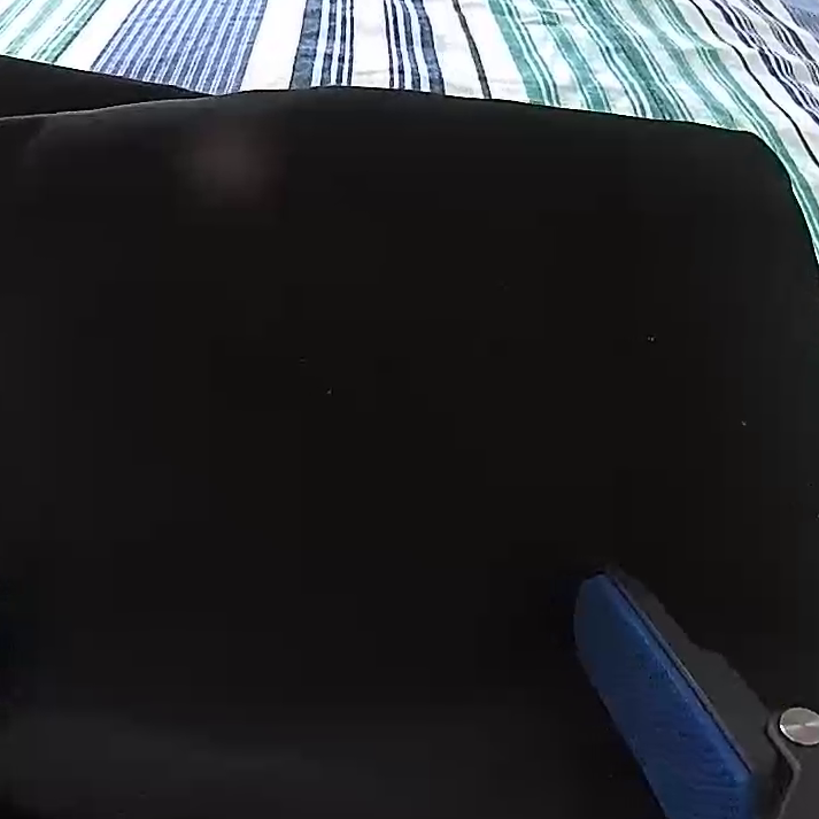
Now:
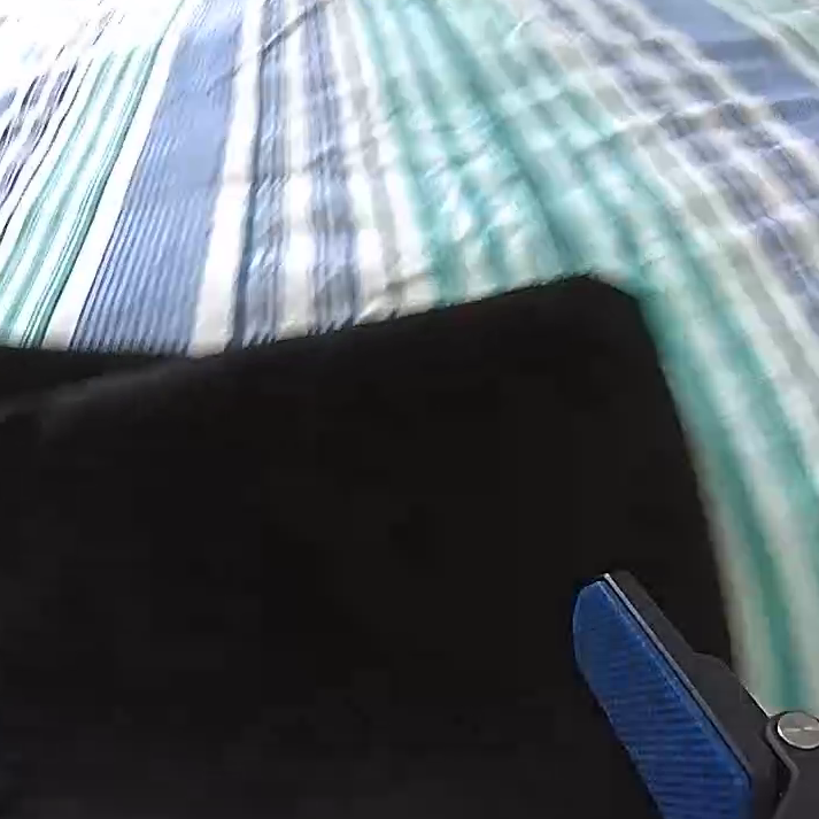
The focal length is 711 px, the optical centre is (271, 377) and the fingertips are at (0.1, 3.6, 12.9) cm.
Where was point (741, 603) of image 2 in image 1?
out of view
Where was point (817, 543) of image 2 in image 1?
out of view
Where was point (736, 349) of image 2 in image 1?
out of view
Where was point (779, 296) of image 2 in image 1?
out of view
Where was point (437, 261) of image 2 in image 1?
[534, 98]
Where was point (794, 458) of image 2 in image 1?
out of view
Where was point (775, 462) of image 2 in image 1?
out of view
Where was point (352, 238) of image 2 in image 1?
[433, 54]
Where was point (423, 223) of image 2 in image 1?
[515, 61]
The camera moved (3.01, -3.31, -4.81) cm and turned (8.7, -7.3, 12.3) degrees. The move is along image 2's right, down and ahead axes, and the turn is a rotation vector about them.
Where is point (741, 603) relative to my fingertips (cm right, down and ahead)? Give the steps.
Same point in image 1: out of view, so can't triangulate
Estimated depth ≈ 13.6 cm
Right of the camera ≈ 11.2 cm
Down from the camera ≈ 5.4 cm
From the fingertips = (right, down, depth) − fingertips = (11.2, 5.4, 13.6) − (0.1, 3.6, 12.9) = (11.1, 1.8, 0.7) cm
If I closed now, would that point be between the fingertips? no
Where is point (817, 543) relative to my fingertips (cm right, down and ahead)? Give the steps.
Same point in image 1: out of view, so can't triangulate
Estimated depth ≈ 13.6 cm
Right of the camera ≈ 13.8 cm
Down from the camera ≈ 4.2 cm
From the fingertips = (right, down, depth) − fingertips = (13.8, 4.2, 13.6) − (0.1, 3.6, 12.9) = (13.7, 0.6, 0.7) cm
If I closed now, would that point be between the fingertips? no
